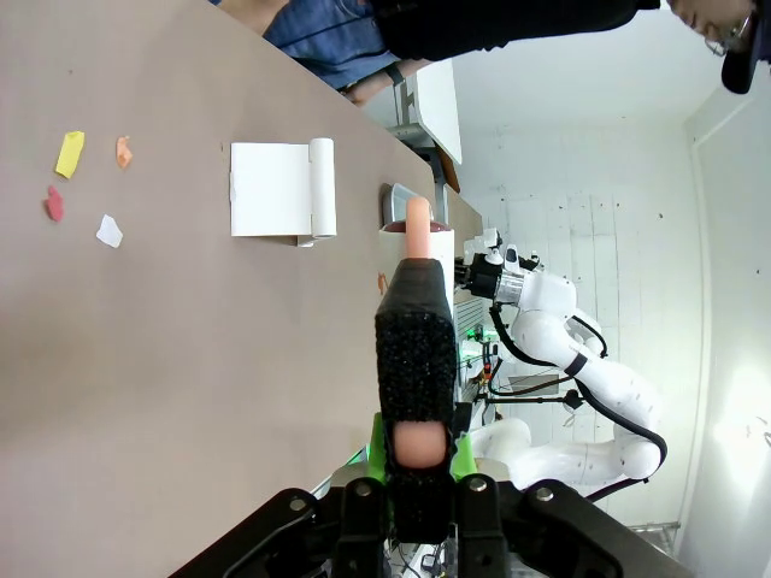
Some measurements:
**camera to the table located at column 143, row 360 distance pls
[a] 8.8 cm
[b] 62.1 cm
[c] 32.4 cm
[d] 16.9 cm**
c

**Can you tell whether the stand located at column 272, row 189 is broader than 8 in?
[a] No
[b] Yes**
a

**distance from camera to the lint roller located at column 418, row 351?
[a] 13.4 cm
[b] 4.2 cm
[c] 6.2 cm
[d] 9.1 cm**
d

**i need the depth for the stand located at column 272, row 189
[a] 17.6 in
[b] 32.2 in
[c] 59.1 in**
a

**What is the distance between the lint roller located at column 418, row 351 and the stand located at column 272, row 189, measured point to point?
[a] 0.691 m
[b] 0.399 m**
b

